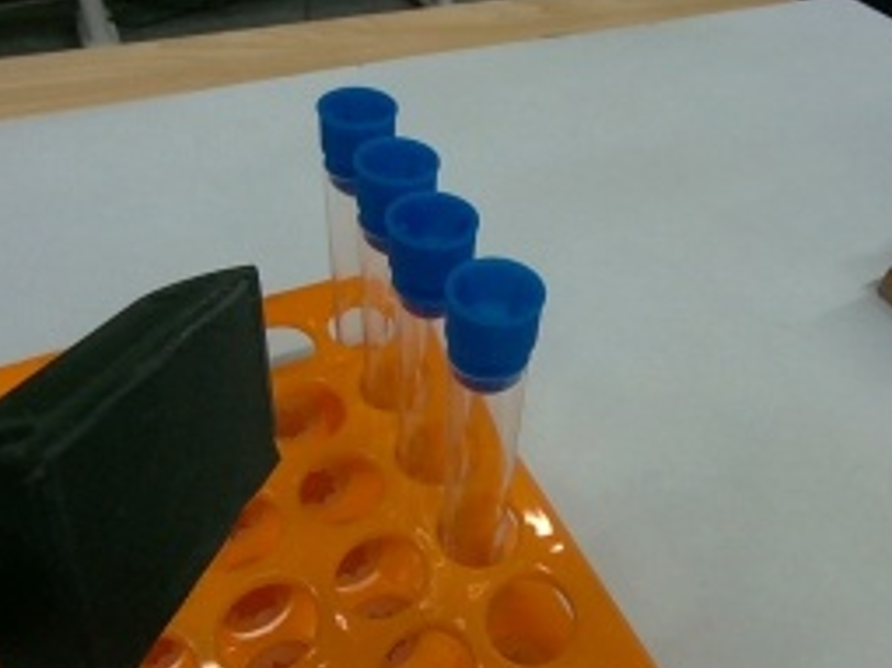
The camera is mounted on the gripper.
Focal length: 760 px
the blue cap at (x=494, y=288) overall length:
0.022 m
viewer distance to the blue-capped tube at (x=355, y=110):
0.159 m
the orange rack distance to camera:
0.150 m
